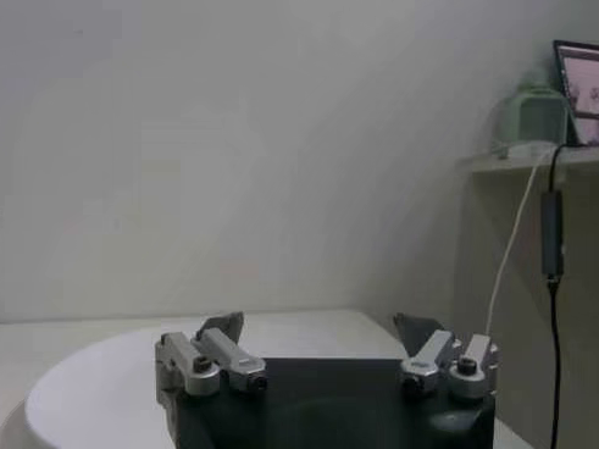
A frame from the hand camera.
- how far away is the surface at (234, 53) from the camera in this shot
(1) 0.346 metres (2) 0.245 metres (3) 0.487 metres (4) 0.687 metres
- 4
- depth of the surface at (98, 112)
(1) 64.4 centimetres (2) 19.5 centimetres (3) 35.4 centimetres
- 1
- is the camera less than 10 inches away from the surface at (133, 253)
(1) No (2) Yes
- 1
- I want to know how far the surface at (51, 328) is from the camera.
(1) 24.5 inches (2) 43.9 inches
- 1
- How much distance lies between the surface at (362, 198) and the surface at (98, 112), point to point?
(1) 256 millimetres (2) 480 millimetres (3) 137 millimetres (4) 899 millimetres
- 2
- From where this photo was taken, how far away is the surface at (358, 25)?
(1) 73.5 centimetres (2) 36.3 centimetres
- 1
